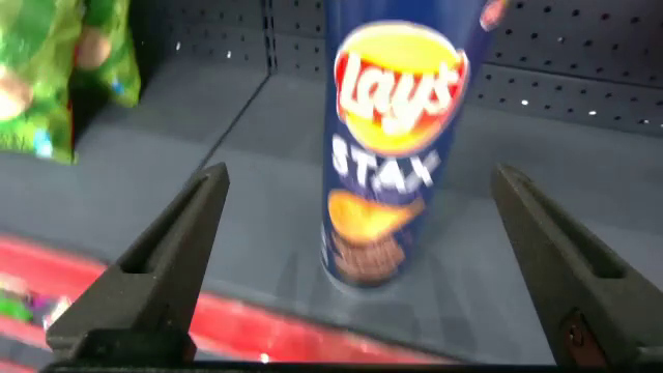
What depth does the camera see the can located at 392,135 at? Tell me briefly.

The camera is 129 millimeters from the can located at 392,135.

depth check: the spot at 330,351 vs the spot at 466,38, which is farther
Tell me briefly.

The spot at 330,351 is further away.

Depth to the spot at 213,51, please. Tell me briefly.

432 millimeters from the camera.

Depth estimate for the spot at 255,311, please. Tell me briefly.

221 millimeters from the camera.

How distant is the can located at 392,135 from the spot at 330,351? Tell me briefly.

The distance is about 146 millimeters.

